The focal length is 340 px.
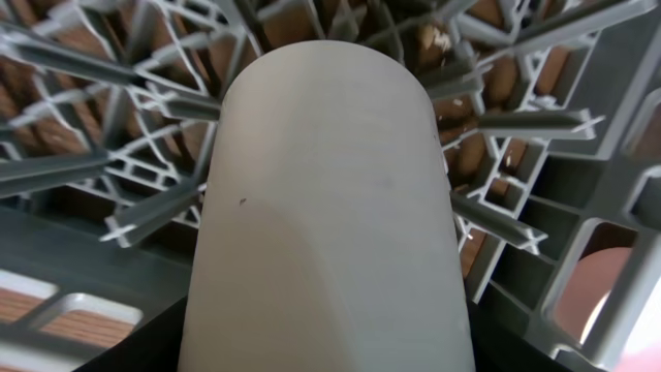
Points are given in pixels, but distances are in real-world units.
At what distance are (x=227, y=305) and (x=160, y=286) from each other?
14.3 centimetres

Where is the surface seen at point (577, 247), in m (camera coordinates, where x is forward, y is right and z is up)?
(0.179, 0.132, -0.033)

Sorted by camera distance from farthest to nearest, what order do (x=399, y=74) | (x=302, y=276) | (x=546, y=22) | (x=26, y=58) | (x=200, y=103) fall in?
(x=546, y=22), (x=200, y=103), (x=26, y=58), (x=399, y=74), (x=302, y=276)

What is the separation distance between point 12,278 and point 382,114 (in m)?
0.185

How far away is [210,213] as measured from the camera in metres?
0.078

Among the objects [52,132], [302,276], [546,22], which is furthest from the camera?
[52,132]

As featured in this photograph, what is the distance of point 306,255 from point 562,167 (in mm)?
212

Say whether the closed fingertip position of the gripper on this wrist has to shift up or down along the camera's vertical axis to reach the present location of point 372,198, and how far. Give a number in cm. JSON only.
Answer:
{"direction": "up", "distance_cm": 3.1}

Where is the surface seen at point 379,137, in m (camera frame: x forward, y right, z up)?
(0.077, 0.011, 0.011)

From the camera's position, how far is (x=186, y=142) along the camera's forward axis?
20.7cm

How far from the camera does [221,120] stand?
0.314 feet

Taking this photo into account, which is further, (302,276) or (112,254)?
(112,254)

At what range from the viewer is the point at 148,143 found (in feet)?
0.619

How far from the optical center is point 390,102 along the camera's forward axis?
0.085m

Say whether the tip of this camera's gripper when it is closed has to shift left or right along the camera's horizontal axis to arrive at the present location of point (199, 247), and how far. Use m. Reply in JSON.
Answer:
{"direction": "left", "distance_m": 0.030}

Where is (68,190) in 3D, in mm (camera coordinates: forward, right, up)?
(204, -163, -3)

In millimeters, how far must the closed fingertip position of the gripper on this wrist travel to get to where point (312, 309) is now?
39

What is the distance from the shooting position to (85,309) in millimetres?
156

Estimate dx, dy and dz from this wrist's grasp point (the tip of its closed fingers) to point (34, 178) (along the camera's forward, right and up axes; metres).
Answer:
(0.048, -0.128, 0.037)

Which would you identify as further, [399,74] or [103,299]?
[103,299]

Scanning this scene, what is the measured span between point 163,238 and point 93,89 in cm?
9.7

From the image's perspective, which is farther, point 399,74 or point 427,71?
point 427,71

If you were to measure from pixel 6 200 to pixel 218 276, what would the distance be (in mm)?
213

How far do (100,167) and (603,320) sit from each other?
268 mm

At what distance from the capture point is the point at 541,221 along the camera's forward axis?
0.211 metres

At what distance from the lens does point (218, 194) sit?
78mm

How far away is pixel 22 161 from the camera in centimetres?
14.1
